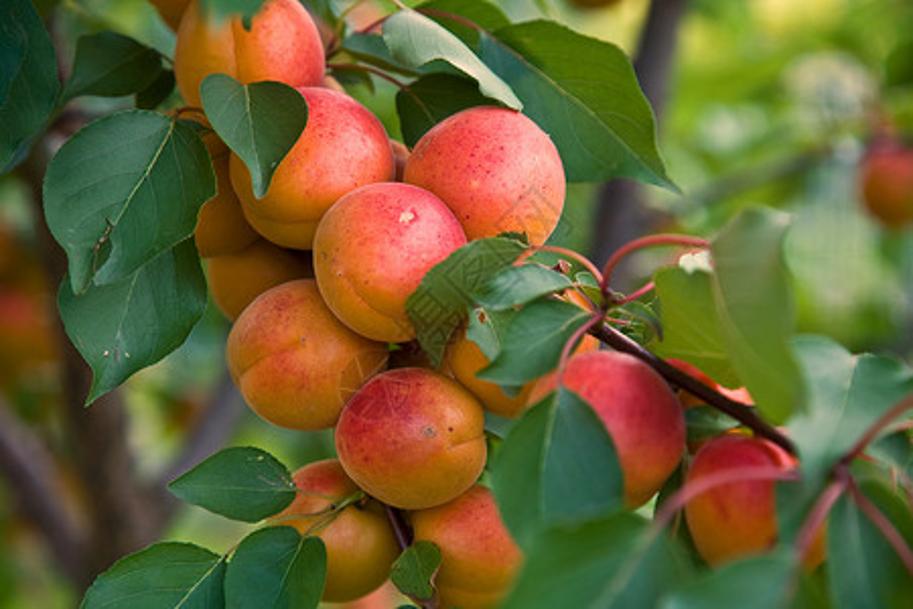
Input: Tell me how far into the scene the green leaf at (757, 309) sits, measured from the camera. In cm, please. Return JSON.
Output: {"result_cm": 33.8}
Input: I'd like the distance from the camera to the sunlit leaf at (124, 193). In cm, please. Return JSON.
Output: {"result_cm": 42.3}
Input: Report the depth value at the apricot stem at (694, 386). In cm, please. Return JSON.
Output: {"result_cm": 39.6}
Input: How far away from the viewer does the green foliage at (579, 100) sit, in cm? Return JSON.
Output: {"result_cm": 47.0}
